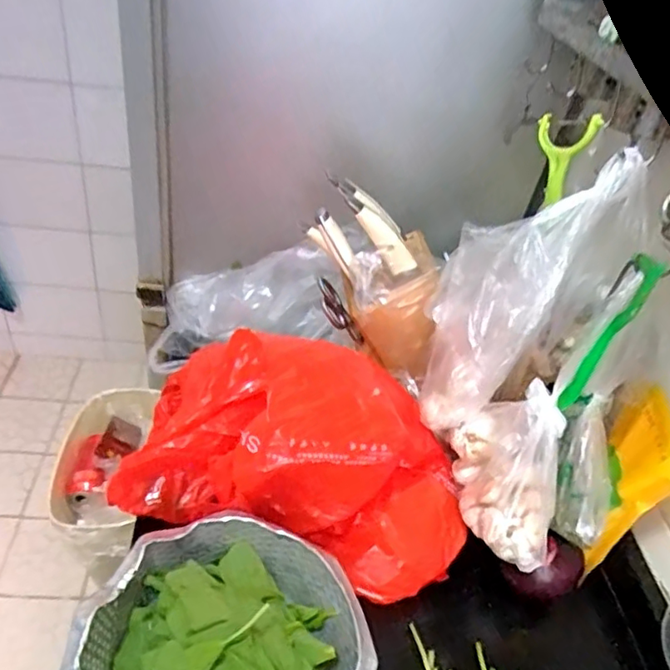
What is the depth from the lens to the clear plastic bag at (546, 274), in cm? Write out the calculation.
Edges: (636, 147), (436, 433)
Actual size across the line of sight: about 32.3 cm
Size in pixels = sqrt((636 - 436)^2 + (433 - 147)^2) = 349 px
Focal length: about 580 px
Distance from the camera = focal length * actual size / size in pixels = 580 * 32.3 / 349 = 53.7 cm
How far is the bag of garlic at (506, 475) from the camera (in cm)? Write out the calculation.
Edges: (536, 377), (510, 563)
Actual size across the line of sight: about 17.2 cm
Size in pixels = sqrt((536 - 510)^2 + (563 - 377)^2) = 188 px
Distance from the camera = focal length * actual size / size in pixels = 580 * 17.2 / 188 = 53.1 cm
